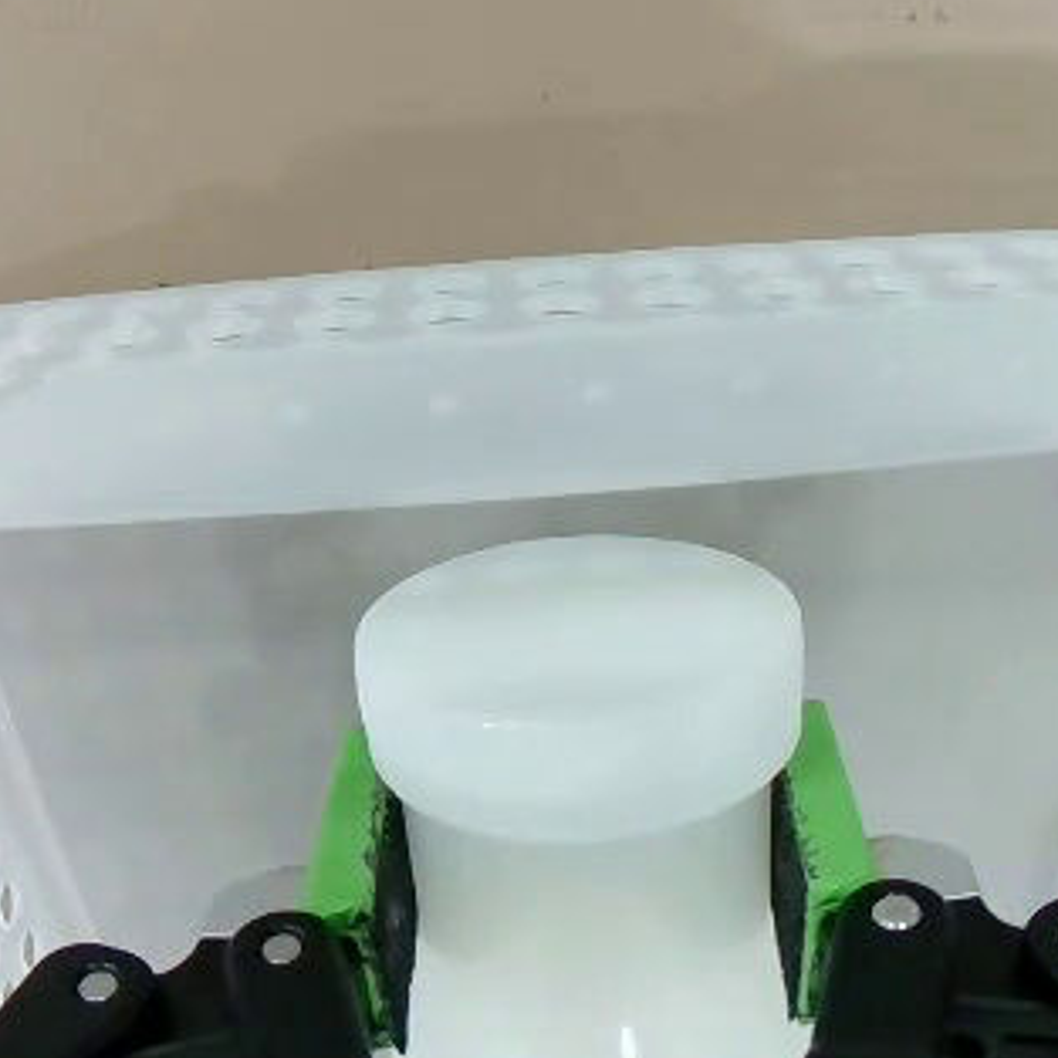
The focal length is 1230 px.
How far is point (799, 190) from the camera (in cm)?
15.1
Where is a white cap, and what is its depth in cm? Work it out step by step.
Pixel: (593, 687)
Endpoints: (359, 689), (799, 689)
Size in pixels = 799 − 359 = 440 px
Actual size ≈ 4.8 cm
Depth = focal length × actual size ÷ size in pixels = 1230 × 4.8 ÷ 440 = 13.4 cm
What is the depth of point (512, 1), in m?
0.14
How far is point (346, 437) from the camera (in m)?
0.08
